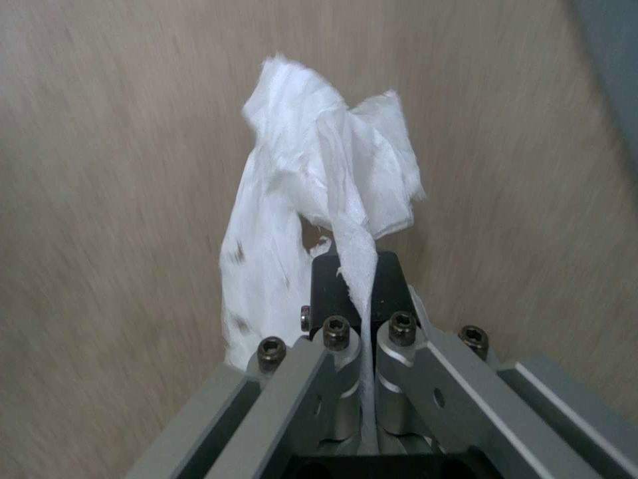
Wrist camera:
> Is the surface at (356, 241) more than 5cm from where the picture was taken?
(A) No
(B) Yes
B
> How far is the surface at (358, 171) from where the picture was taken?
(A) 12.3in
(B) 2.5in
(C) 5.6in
C
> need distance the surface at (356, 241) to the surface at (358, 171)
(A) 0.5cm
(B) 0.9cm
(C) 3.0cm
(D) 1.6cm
C
